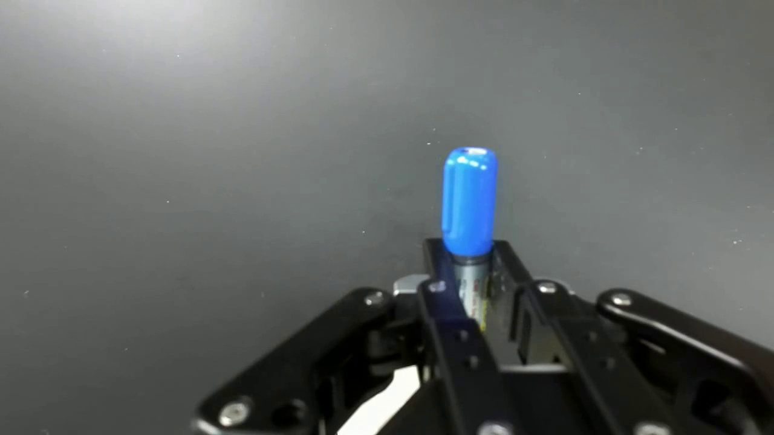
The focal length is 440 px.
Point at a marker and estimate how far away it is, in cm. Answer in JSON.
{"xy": [461, 221], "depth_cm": 15.7}
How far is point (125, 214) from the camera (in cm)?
40.1
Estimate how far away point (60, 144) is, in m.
0.401
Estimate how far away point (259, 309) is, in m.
0.399
